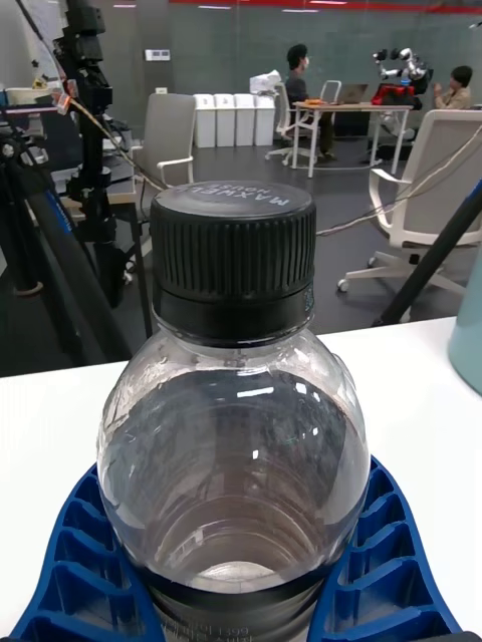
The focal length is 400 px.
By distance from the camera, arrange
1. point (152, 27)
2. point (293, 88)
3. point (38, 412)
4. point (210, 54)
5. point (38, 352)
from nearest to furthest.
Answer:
point (38, 412) < point (38, 352) < point (293, 88) < point (152, 27) < point (210, 54)

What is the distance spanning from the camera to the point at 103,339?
0.57 metres

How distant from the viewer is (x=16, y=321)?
192.9 cm

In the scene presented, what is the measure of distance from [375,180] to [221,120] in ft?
15.36

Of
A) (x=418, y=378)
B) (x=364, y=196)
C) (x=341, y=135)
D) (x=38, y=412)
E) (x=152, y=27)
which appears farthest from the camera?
(x=341, y=135)

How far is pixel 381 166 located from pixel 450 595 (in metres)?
5.50

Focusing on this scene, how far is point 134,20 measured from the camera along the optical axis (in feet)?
17.09

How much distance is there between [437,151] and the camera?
5.254 ft

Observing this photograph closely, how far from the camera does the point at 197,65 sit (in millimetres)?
5811

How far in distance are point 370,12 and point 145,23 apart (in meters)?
3.37

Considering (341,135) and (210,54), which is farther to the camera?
(341,135)

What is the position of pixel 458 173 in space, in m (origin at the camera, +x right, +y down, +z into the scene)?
(0.925, -0.632, 1.645)

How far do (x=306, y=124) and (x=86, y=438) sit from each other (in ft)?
15.65

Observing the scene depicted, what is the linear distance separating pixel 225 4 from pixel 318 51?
5.032 feet

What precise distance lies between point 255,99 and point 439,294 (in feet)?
16.22

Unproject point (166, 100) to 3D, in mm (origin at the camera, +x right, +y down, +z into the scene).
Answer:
(-409, -1252, 2203)

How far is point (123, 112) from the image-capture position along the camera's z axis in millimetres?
5663

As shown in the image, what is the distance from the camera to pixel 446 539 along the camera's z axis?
208 mm

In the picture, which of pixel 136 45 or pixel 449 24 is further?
pixel 449 24

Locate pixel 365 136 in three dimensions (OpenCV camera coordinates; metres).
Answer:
(2.075, -3.066, 6.442)

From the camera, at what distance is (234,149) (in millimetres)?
6046

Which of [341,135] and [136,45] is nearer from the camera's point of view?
[136,45]

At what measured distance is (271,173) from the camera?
4.71 m
